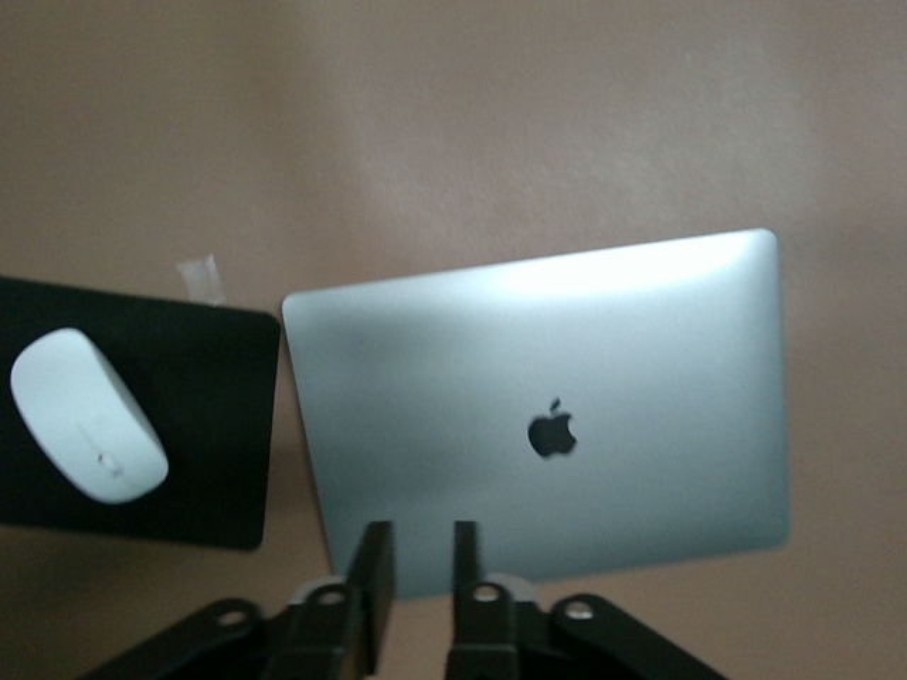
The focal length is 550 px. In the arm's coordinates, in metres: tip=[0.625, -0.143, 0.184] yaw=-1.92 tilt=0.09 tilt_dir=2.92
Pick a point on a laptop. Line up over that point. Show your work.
Laptop: at (581, 404)
Going straight down, the gripper lands at: (437, 395)
Offset right in the image ≈ 0.090 m
Offset up in the image ≈ -0.009 m
Image right, in the arm's axes = (cos(yaw), sin(yaw)) = (cos(-1.92), sin(-1.92)) = (-0.342, -0.940)
Image up, in the arm's axes = (-sin(yaw), cos(yaw)) = (0.940, -0.342)
Move = offset right × image right + offset up × image up = 0.090 × (-0.342, -0.940) + (-0.009) × (0.940, -0.342) = (-0.039, -0.082) m
Target = tip + move = (0.625, -0.143) + (-0.039, -0.082) = (0.586, -0.225) m
Length of the move = √((-0.039)² + (-0.082)²) = 0.091 m
Lined up already (within 0.02 m)? 0.091 ≥ 0.02, so no
